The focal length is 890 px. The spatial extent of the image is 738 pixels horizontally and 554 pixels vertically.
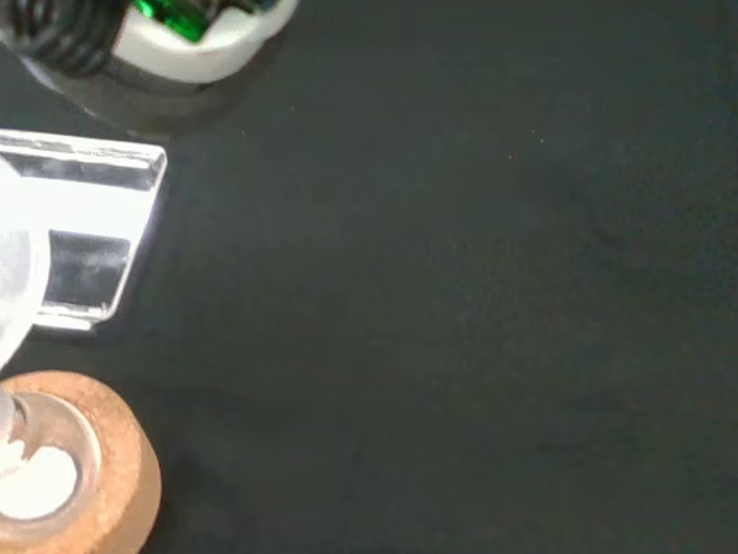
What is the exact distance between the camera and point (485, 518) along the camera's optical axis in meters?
0.334

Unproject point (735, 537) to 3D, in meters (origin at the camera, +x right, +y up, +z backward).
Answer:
(0.132, -0.094, -0.327)

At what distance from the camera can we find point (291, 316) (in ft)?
1.270

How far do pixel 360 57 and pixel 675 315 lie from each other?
21.1cm

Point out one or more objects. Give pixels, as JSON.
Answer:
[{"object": "cork ring", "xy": [50, 516]}]

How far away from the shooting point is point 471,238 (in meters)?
0.408

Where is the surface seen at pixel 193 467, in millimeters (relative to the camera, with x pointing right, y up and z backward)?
(-69, -75, -348)

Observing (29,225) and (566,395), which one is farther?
(566,395)

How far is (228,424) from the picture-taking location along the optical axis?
35.9cm

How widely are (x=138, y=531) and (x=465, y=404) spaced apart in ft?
0.444

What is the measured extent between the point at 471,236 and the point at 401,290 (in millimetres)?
43

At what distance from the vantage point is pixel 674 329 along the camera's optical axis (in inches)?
14.82

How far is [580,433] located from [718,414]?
54 mm

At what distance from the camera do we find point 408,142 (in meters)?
0.443

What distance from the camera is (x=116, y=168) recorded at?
1.432 feet

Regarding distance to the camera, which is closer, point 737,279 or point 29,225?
point 29,225

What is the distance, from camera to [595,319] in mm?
381
